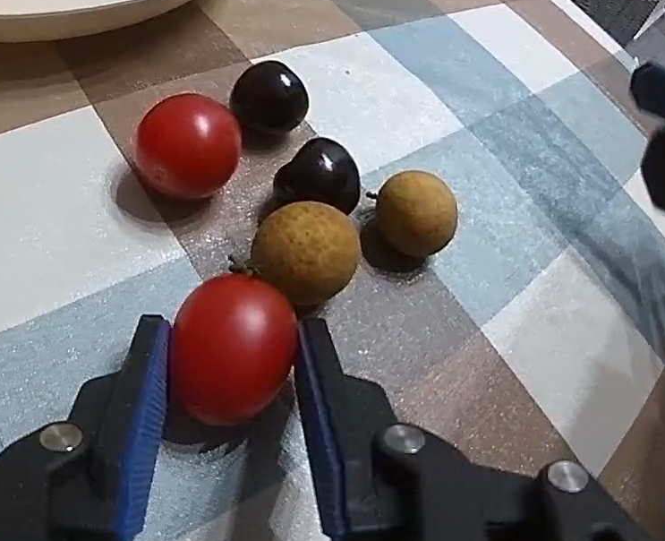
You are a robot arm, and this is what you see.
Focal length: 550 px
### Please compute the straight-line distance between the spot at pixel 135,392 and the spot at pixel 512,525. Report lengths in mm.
66 millimeters.

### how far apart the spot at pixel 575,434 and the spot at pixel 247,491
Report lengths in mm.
105 millimeters.

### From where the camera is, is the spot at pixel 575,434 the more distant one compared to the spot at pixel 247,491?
Yes.

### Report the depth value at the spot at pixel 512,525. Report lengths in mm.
73 millimeters.

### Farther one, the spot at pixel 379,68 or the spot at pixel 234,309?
The spot at pixel 379,68.

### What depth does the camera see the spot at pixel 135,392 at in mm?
91 millimeters.

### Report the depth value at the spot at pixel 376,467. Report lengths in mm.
83 millimeters.

